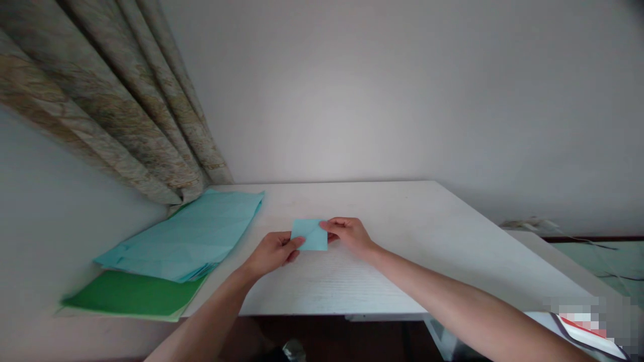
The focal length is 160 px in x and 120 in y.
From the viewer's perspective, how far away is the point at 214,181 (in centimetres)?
60.3

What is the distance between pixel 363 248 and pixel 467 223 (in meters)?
0.340

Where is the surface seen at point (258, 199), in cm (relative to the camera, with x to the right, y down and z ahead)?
(-19.0, 9.8, 50.3)

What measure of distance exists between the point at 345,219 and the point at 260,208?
27.2cm

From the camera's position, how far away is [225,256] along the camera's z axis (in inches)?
12.96

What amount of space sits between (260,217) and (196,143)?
0.335m

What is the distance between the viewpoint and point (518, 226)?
916 mm

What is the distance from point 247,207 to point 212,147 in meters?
0.270

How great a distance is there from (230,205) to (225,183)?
19.2 centimetres

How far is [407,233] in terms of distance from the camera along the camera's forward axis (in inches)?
15.22

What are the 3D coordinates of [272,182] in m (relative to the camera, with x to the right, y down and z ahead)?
(-0.202, 0.035, 0.696)

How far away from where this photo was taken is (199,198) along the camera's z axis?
1.674 ft

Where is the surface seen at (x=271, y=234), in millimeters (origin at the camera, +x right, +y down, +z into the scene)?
(-89, 150, 302)

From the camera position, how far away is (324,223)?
0.340m

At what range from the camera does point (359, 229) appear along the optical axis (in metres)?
0.315

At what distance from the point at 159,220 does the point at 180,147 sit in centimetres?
27.0

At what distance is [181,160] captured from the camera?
380mm

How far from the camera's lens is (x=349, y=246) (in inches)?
11.83
